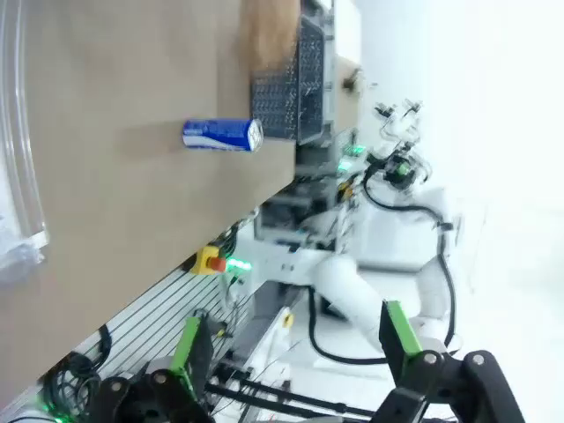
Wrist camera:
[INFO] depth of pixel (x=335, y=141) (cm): 230.7
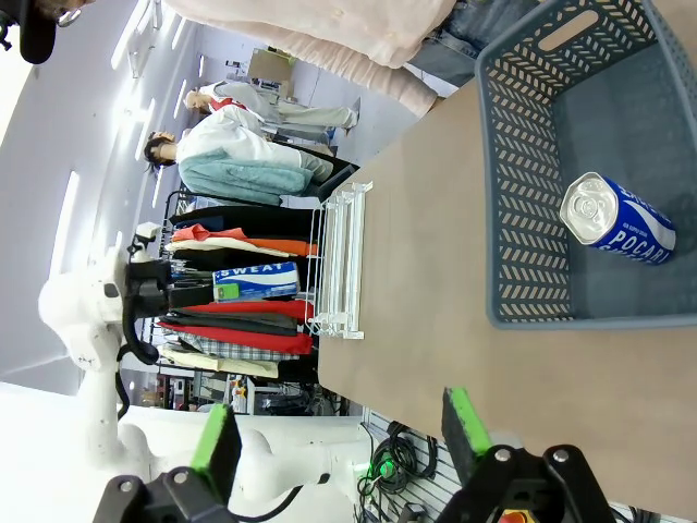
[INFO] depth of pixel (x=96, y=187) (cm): 339.3
